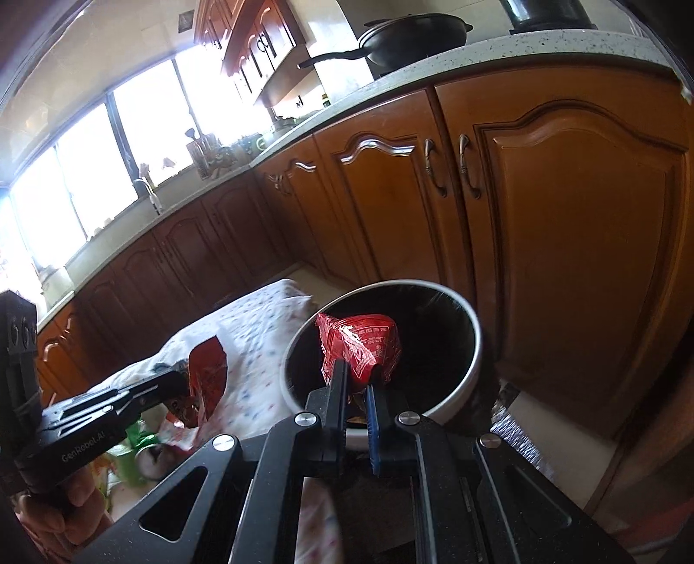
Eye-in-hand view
nearer the camera, the point at column 566, row 254 or the point at column 522, row 386 = the point at column 566, row 254
farther item, the point at column 502, row 232 vs the point at column 210, row 268 = the point at column 210, row 268
range to the point at column 428, row 323 = 31.4 cm
distance between the point at column 502, row 232 and the point at column 210, row 268 = 151.8 cm
the point at column 381, row 408 observed depth = 8.5 cm
the point at column 528, row 387 distance from lens = 52.9 cm
